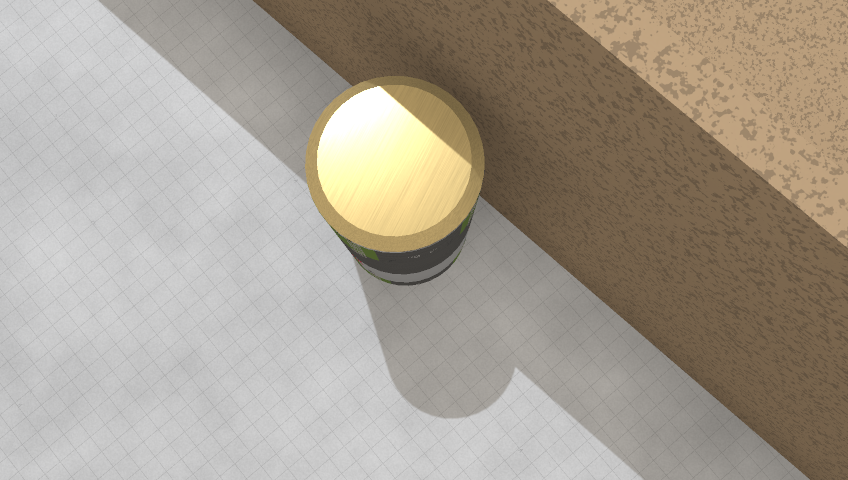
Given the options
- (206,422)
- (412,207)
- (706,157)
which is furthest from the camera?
(206,422)

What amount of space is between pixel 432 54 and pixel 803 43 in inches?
8.52

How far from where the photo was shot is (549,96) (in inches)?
8.65

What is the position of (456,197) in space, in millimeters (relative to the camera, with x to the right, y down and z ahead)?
(9, -12, 257)

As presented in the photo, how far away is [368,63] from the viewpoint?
0.338 metres

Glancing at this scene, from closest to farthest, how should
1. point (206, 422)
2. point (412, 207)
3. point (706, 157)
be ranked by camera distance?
1. point (706, 157)
2. point (412, 207)
3. point (206, 422)

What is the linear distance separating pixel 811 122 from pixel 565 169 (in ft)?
0.614

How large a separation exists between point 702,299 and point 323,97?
0.659ft

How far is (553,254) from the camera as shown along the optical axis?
381 mm

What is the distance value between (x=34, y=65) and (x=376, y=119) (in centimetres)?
22.0

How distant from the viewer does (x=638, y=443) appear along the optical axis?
1.242ft

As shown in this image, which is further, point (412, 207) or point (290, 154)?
point (290, 154)

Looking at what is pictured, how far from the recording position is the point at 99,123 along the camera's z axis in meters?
0.398

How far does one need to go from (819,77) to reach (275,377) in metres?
0.274

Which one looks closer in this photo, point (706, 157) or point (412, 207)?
point (706, 157)

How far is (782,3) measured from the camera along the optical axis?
400 mm

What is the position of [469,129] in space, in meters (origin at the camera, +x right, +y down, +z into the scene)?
(0.013, -0.032, 0.261)

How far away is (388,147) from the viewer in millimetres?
259

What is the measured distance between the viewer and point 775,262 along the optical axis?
7.90 inches

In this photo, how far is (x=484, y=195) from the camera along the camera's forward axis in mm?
385

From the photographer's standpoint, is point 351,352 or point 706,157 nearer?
point 706,157

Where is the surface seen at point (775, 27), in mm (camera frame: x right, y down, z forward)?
(158, -95, 399)

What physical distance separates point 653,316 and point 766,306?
0.108 m
